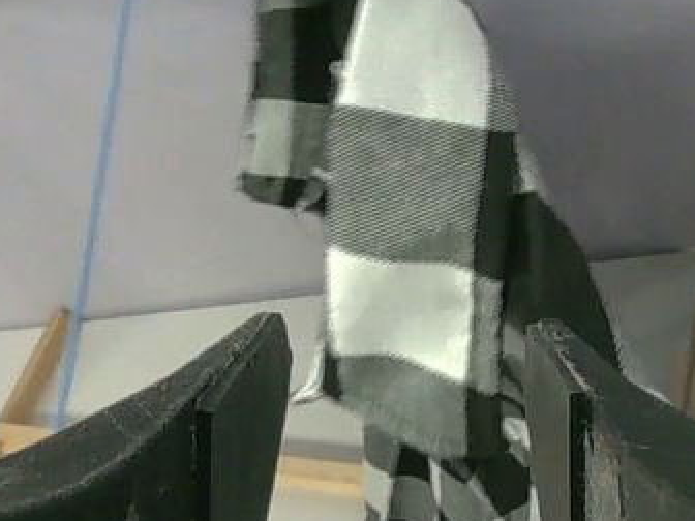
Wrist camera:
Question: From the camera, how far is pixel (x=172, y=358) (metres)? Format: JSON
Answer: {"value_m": 0.805}

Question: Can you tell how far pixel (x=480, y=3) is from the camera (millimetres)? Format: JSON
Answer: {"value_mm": 514}

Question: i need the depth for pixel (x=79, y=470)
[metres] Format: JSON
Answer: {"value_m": 0.081}

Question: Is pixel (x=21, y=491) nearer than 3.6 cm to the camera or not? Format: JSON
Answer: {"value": false}

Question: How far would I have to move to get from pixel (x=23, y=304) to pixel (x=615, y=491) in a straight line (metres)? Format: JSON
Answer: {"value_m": 0.846}

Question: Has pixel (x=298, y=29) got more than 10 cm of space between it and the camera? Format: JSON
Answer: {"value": true}

